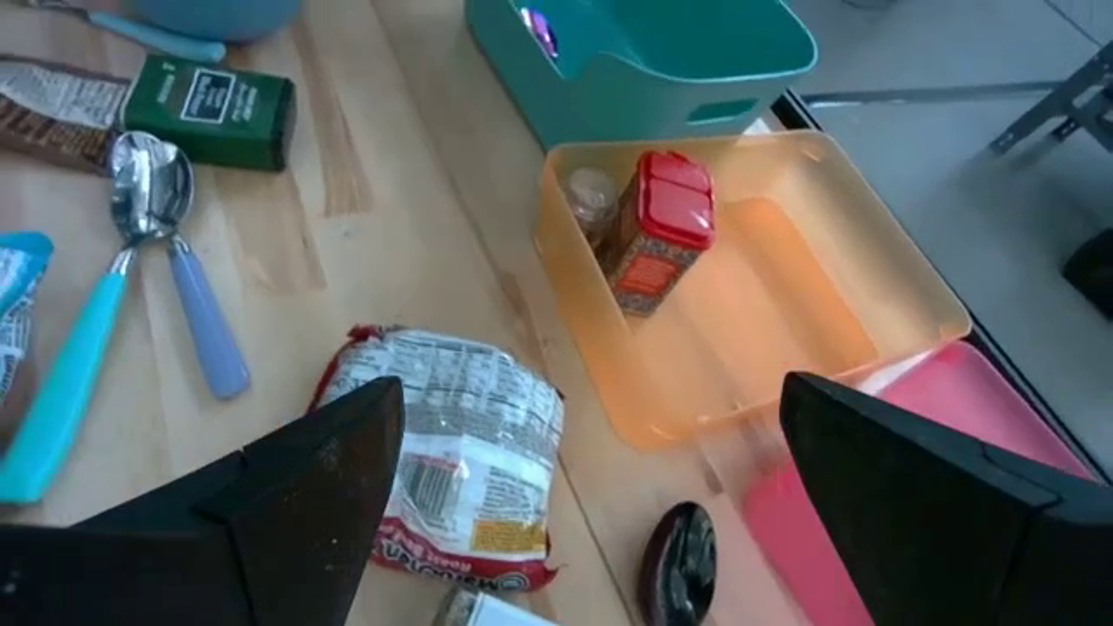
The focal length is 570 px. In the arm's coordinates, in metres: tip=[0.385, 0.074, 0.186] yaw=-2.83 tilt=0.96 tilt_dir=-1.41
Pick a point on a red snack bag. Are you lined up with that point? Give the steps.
Red snack bag: at (461, 529)
Spot straight below the gripper: (493, 560)
Gap right in the image ≈ -0.016 m
Gap up in the image ≈ 0.010 m
Image right, in the arm's axes = (cos(yaw), sin(yaw)) = (cos(-2.83), sin(-2.83)) = (-0.952, -0.307)
Image up, in the arm's axes = (-sin(yaw), cos(yaw)) = (0.307, -0.952)
Move = gap right * image right + gap up * image up = -0.016 * (-0.952, -0.307) + 0.010 * (0.307, -0.952) = (0.018, -0.005) m
New position = tip + move = (0.385, 0.074) + (0.018, -0.005) = (0.403, 0.069) m
Distance to move = sqrt(0.018^2 + (-0.005)^2) = 0.019 m
Lined up (within 0.02 m)? 0.019 < 0.02, so yes
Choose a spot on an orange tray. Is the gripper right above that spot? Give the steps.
Orange tray: at (813, 294)
Spot straight below the gripper: (493, 560)
Gap right in the image ≈ 0.241 m
Gap up in the image ≈ 0.208 m
Image right, in the arm's axes = (cos(yaw), sin(yaw)) = (cos(-2.83), sin(-2.83)) = (-0.952, -0.307)
Image up, in the arm's axes = (-sin(yaw), cos(yaw)) = (0.307, -0.952)
Move = gap right * image right + gap up * image up = 0.241 * (-0.952, -0.307) + 0.208 * (0.307, -0.952) = (-0.166, -0.272) m
New position = tip + move = (0.385, 0.074) + (-0.166, -0.272) = (0.219, -0.198) m
Distance to move = sqrt((-0.166)^2 + (-0.272)^2) = 0.319 m
Lined up (within 0.02 m)? 0.319 >= 0.02, so no
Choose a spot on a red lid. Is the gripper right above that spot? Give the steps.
Red lid: at (673, 181)
Spot straight below the gripper: (493, 560)
Gap right in the image ≈ 0.087 m
Gap up in the image ≈ 0.200 m
Image right, in the arm's axes = (cos(yaw), sin(yaw)) = (cos(-2.83), sin(-2.83)) = (-0.952, -0.307)
Image up, in the arm's axes = (-sin(yaw), cos(yaw)) = (0.307, -0.952)
Move = gap right * image right + gap up * image up = 0.087 * (-0.952, -0.307) + 0.200 * (0.307, -0.952) = (-0.021, -0.217) m
New position = tip + move = (0.385, 0.074) + (-0.021, -0.217) = (0.364, -0.143) m
Distance to move = sqrt((-0.021)^2 + (-0.217)^2) = 0.218 m
Lined up (within 0.02 m)? 0.218 >= 0.02, so no
